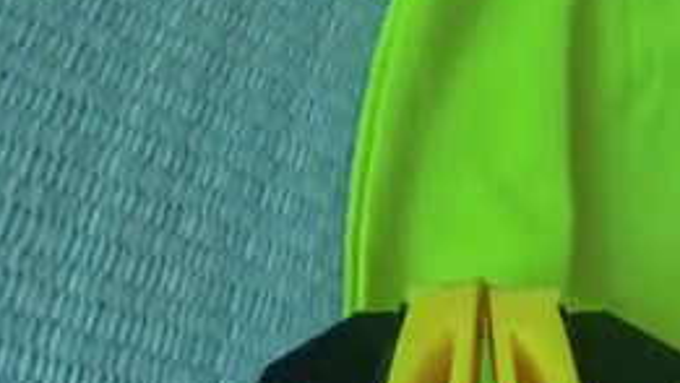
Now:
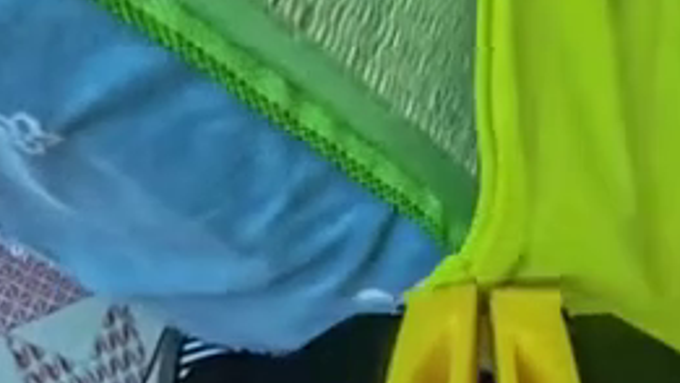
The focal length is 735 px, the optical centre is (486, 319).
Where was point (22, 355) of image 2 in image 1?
out of view
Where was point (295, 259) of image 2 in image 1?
out of view
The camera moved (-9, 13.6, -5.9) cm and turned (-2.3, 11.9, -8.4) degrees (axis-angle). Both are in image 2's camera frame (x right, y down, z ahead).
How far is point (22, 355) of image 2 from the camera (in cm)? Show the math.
Same point in image 1: out of view, so can't triangulate
Depth by eye: about 69.2 cm
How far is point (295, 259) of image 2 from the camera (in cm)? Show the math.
Same point in image 1: out of view, so can't triangulate
Depth by eye: about 25.2 cm
